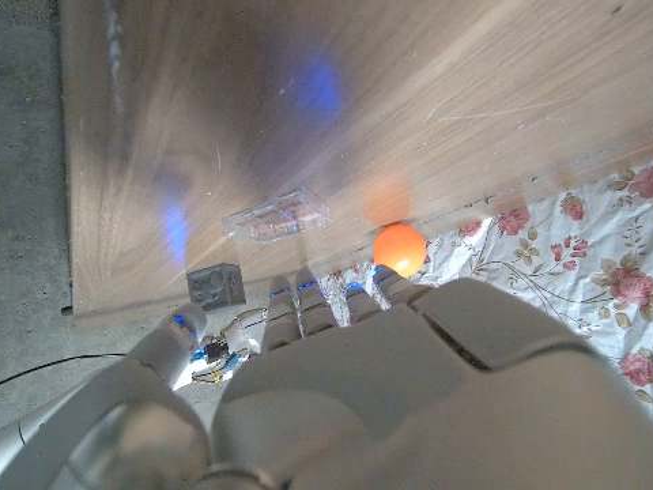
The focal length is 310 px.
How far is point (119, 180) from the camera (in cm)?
14.5
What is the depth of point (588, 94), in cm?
18.4
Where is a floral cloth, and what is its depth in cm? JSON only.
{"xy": [623, 253], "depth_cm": 50.5}
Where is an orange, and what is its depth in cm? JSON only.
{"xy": [399, 242], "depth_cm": 41.8}
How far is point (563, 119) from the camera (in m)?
0.212
